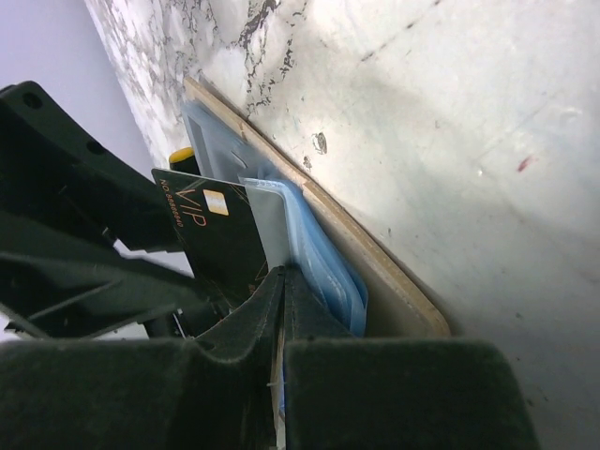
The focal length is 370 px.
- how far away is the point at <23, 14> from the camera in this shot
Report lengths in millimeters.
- About 642 millimeters from the camera.
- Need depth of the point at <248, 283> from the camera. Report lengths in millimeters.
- About 167 millimeters.
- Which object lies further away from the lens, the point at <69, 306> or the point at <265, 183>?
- The point at <69, 306> is the farther one.
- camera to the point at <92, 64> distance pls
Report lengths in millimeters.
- Approximately 700 millimeters.
